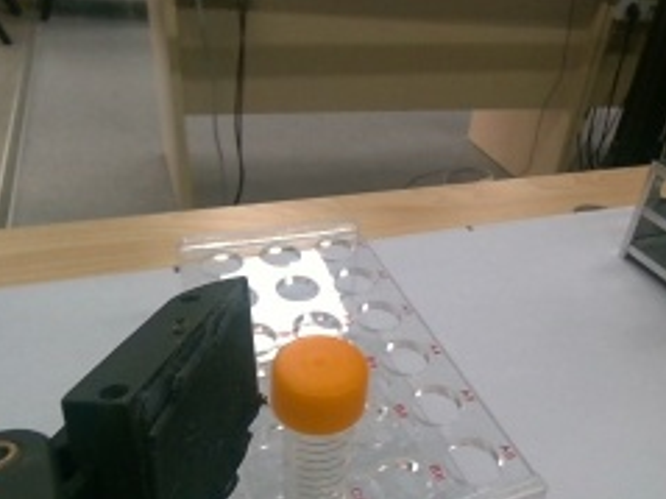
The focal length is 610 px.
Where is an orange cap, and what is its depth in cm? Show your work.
Pixel: (321, 366)
Endpoints: (271, 386), (366, 386)
Span in the image = 366 − 271 = 95 px
Physical span ≈ 2.0 cm
Distance from the camera = focal length × physical span / span in the image = 610 × 2.0 / 95 = 12.8 cm
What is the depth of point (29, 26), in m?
2.97
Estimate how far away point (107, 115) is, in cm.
222.3
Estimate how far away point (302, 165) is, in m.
2.05
